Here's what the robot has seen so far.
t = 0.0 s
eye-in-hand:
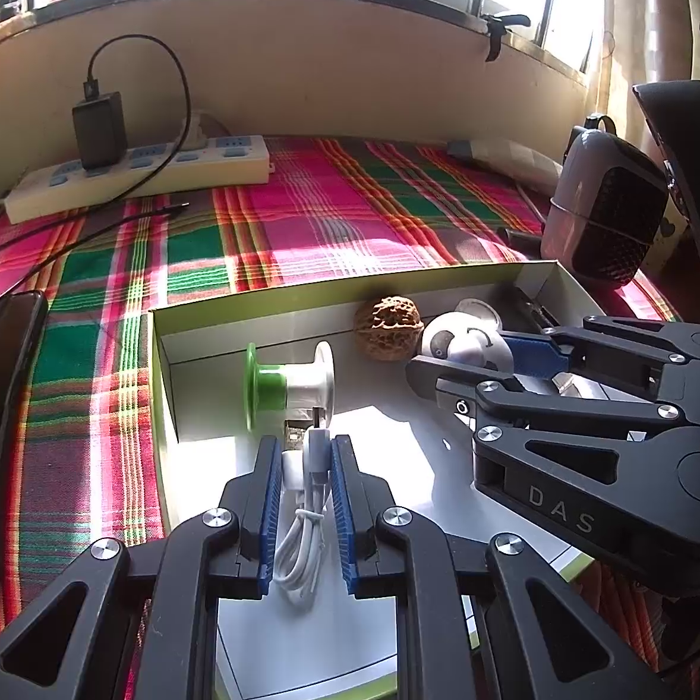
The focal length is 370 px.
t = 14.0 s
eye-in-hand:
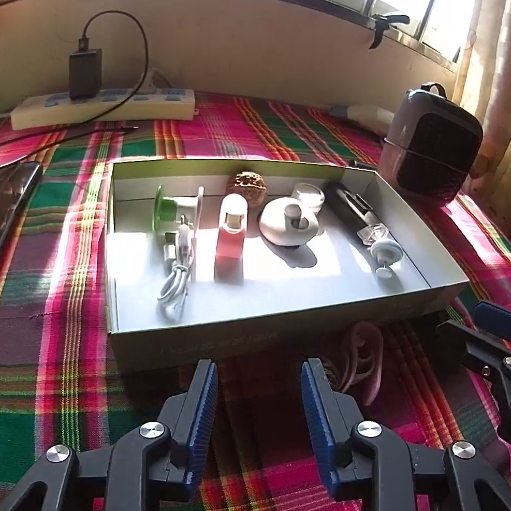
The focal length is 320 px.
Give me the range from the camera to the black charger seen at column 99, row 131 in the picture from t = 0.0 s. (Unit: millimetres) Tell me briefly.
Estimated at 234 mm.
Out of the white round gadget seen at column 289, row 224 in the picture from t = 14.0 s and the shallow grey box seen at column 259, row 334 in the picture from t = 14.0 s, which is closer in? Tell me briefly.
That would be the shallow grey box.
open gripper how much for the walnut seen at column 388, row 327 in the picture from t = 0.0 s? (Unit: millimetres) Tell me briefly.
Approximately 31 mm.
